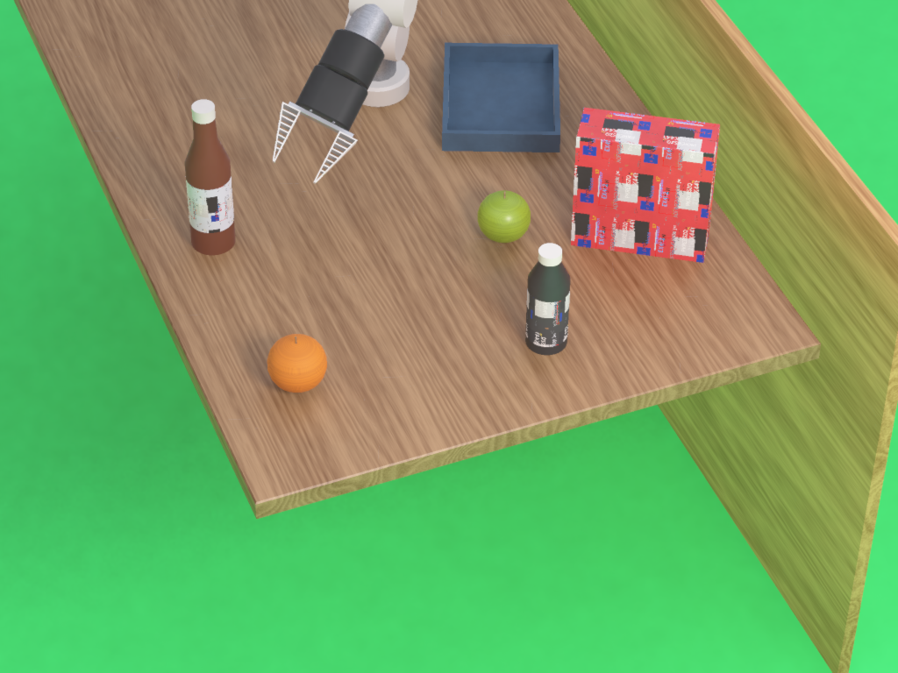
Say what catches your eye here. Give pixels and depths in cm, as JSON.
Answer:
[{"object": "tray", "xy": [501, 97], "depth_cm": 364.5}]

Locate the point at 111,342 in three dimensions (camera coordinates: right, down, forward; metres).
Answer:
(-0.581, 0.010, 4.329)

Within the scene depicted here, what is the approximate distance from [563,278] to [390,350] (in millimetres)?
251

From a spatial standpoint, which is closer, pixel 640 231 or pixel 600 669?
pixel 640 231

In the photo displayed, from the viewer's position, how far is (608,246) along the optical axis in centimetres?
340.2

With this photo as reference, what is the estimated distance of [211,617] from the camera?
3.881m

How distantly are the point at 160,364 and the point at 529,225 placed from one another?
1.057 m

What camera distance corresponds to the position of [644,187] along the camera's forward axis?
3.320 meters

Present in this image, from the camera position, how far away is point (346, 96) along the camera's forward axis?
131.09 inches

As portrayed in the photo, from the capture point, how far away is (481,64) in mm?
3703

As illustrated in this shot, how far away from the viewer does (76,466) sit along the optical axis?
4.113 meters

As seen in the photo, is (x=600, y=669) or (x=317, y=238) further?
(x=600, y=669)

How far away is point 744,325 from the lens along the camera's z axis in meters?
3.300

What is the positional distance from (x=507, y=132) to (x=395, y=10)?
0.289 meters

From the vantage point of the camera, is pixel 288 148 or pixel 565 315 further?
pixel 288 148

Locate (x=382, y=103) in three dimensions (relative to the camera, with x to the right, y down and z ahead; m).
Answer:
(-0.095, -0.336, 3.624)

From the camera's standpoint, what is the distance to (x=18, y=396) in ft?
13.882

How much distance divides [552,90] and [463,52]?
0.148 metres
